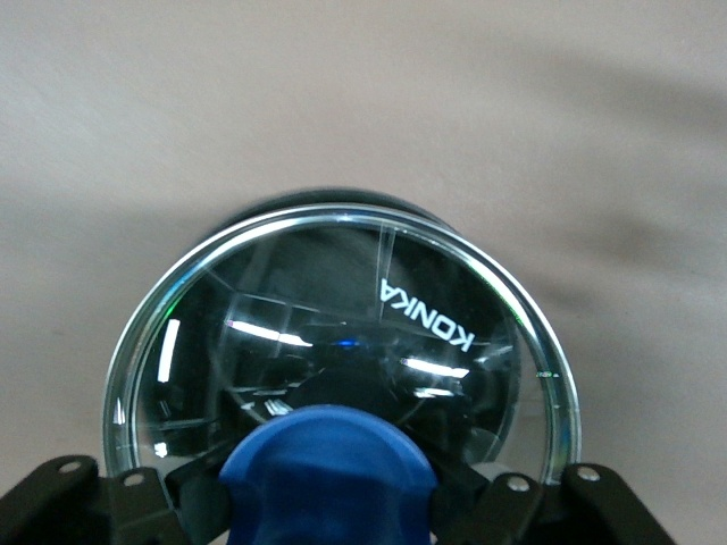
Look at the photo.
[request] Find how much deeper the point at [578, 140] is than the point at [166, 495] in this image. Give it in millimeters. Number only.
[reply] 173
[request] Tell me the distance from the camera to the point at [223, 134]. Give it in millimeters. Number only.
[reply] 253
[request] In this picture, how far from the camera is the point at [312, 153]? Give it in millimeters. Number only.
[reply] 259
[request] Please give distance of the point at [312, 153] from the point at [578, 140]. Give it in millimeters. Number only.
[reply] 165
